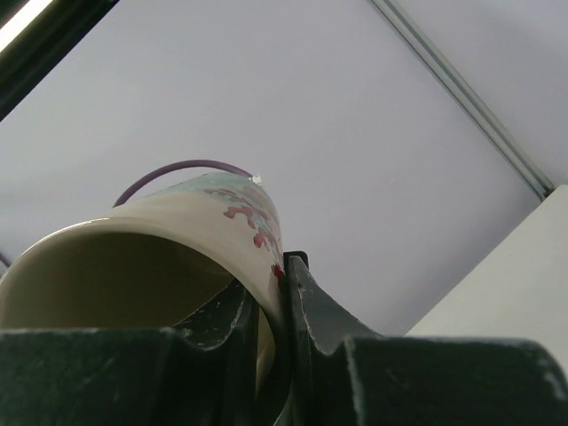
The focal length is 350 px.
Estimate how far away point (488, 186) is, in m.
0.801
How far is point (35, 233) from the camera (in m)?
0.750
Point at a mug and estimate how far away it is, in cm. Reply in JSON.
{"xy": [140, 265], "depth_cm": 15.9}
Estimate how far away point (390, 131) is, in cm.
76.9
